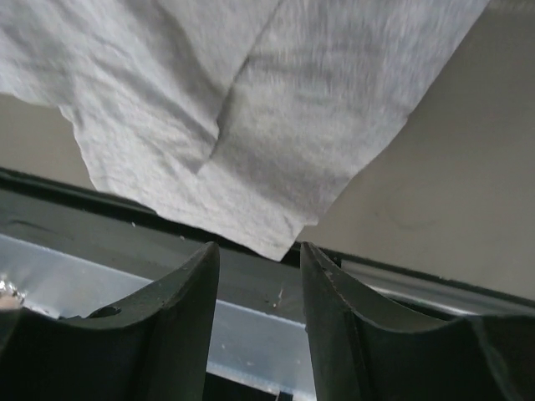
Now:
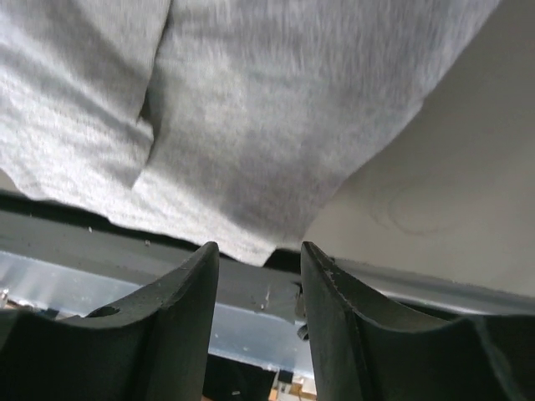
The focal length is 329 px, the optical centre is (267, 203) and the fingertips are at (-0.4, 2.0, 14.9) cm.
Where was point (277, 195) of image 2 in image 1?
[304, 185]
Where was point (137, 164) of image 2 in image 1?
[203, 157]
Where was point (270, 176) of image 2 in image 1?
[299, 171]
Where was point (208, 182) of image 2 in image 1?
[253, 173]
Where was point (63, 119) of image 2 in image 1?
[156, 121]
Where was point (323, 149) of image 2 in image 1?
[339, 152]
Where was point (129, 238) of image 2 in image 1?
[166, 233]
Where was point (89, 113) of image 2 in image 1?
[175, 118]
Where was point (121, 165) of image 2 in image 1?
[191, 157]
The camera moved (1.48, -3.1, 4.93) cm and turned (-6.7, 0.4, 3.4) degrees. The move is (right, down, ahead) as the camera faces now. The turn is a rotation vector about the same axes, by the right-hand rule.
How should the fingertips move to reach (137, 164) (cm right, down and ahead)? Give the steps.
Match in image 1: (203, 157)
Lens distortion: small
With the camera's turn undone = (203, 157) rotated by (6.7, -0.4, -3.4) degrees = (195, 121)
Shift in x = 195 - 137 = 58 px
Pixels from centre = 195 - 267 = -72 px
Depth = (focal length · move right - pixels from centre · move ahead) / shift = (329 · 1.48 - (-72) · 4.93) / 58 = (486.92 - (-354.96)) / 58 = 841.88 / 58 = 14.5 cm
Right of the camera = (x - centre x) · depth / focal length = (137 - 267) · 14.5 / 329 = -5.7 cm
Down from the camera = (y - centre y) · depth / focal length = (164 - 203) · 14.5 / 329 = -1.7 cm
From the fingertips = (right, down, depth) - fingertips = (-5.7, -1.7, 14.5) - (-0.4, 2.0, 14.9) = (-5.3, -3.7, -0.4) cm
Would closing now pinch that exact spot? no
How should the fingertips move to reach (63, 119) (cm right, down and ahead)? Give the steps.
Match in image 1: (156, 121)
Lens distortion: small
With the camera's turn undone = (156, 121) rotated by (6.7, -0.4, -3.4) degrees = (143, 86)
Shift in x = 143 - 63 = 80 px
Pixels from centre = 143 - 267 = -124 px
Depth = (focal length · move right - pixels from centre · move ahead) / shift = (329 · 1.48 - (-124) · 4.93) / 80 = (486.92 - (-611.32)) / 80 = 1098.24 / 80 = 13.7 cm
Right of the camera ≈ -8.6 cm
Down from the camera ≈ -3.6 cm
From the fingertips = (right, down, depth) - fingertips = (-8.6, -3.6, 13.7) - (-0.4, 2.0, 14.9) = (-8.2, -5.6, -1.2) cm
Would closing now pinch that exact spot? no
